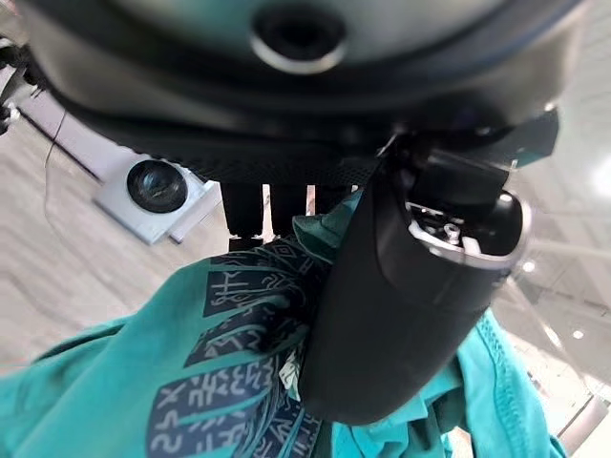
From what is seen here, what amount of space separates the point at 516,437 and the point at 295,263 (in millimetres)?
99

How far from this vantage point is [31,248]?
105.8 centimetres

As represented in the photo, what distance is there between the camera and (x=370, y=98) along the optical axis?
2.46 inches

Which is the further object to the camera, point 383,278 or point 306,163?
point 306,163

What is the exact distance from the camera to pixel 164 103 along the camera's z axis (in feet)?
0.21

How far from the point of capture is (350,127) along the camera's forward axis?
70 mm

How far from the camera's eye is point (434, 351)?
2.58 inches

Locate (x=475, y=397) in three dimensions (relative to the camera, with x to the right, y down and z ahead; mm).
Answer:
(52, 52, 97)

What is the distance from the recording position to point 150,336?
3.30 inches

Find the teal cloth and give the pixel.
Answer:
[190, 383]

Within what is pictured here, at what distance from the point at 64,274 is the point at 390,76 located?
4.674 ft

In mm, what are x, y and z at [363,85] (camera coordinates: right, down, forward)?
(9, -32, 60)

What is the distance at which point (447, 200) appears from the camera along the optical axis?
72 mm

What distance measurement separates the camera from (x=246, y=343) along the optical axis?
0.258 feet

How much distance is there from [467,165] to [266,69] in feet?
0.16

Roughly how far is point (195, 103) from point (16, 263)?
135.3 centimetres
